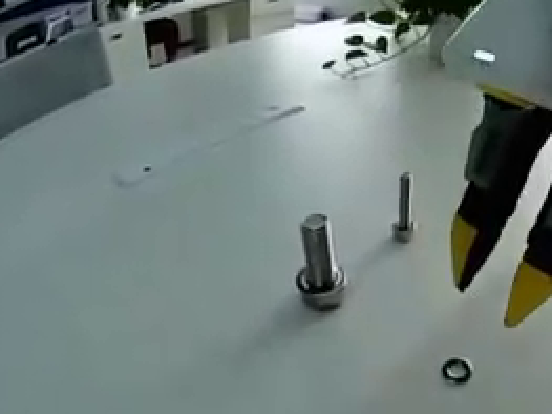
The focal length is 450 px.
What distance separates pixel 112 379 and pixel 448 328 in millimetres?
237

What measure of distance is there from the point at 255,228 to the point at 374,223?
109 millimetres

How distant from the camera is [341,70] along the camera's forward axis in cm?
84.9

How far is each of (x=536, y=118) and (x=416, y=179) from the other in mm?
247

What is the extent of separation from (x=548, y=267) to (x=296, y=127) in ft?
1.47

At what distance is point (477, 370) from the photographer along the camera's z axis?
0.774ft

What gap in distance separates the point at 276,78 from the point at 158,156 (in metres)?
0.34

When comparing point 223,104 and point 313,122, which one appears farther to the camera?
point 223,104

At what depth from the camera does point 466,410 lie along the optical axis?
8.43 inches

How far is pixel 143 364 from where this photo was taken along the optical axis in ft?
0.95

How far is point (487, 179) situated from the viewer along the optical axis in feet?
0.74

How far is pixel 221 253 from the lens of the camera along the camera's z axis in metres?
0.38

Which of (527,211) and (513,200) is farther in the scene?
(527,211)

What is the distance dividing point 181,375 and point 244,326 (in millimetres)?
57

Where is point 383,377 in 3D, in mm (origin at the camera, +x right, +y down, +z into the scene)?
(61, 102, 247)

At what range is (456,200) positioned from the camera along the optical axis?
1.309 ft

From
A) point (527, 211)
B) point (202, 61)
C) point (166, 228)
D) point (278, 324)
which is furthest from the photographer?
point (202, 61)

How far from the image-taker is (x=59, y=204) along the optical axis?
0.53m

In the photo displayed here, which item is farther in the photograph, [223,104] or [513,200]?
[223,104]

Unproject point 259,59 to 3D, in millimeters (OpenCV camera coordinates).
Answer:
(-55, -341, 1008)

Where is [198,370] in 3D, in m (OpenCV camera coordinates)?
(-0.056, 0.103, 0.277)

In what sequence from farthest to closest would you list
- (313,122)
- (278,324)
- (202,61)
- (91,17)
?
(91,17), (202,61), (313,122), (278,324)

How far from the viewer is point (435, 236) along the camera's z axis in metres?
0.36
